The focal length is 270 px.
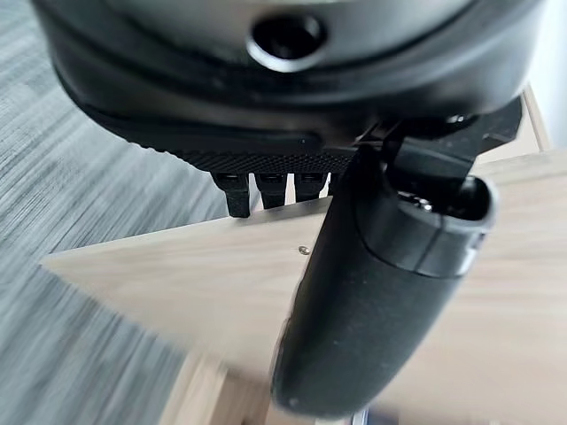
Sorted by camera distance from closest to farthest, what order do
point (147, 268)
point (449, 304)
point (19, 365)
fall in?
point (449, 304) → point (147, 268) → point (19, 365)

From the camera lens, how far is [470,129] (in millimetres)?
54

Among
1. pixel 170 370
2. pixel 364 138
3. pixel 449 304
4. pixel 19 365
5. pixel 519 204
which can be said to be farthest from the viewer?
pixel 170 370

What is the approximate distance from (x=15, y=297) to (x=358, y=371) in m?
0.634

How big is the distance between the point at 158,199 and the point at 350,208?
727 mm

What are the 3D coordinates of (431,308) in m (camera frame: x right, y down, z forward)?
(0.031, 0.020, 0.063)

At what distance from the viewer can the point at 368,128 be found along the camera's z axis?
0.181 feet

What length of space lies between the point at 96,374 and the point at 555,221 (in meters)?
0.728

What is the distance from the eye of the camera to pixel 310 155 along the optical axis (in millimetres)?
74

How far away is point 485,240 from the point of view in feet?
0.363

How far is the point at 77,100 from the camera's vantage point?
61 millimetres

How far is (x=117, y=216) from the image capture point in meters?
0.603

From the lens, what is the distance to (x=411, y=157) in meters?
0.055

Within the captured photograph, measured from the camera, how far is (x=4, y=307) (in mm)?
442

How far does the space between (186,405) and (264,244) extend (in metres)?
0.670

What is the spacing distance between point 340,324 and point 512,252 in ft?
0.297

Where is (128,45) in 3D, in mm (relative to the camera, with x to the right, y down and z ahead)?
(-26, -27, 42)

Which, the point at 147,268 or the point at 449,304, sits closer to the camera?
the point at 449,304

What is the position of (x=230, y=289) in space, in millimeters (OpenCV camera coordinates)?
(-55, 56, 225)

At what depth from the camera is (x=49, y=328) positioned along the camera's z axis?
485 millimetres

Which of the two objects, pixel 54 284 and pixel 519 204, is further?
pixel 54 284

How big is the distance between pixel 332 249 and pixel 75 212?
65.8 centimetres

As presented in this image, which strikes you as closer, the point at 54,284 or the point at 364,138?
the point at 364,138
